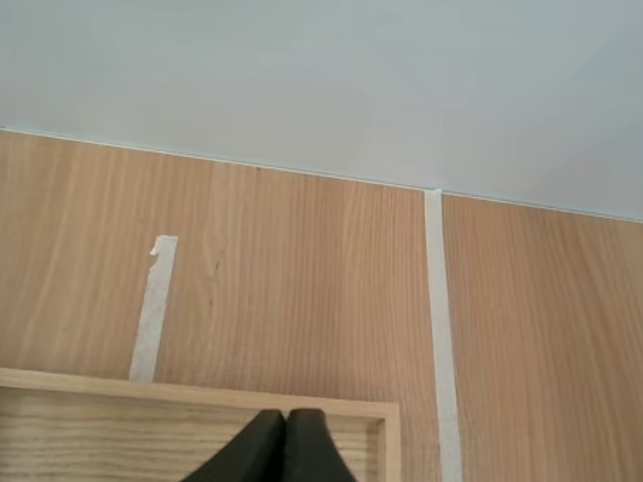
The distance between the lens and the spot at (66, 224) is 0.32 metres.
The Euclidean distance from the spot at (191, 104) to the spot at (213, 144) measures 0.03 metres.
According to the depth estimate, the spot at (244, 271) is 0.32 metres from the camera.
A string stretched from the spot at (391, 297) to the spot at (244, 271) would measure 0.09 metres.
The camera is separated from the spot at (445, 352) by 0.32 metres.
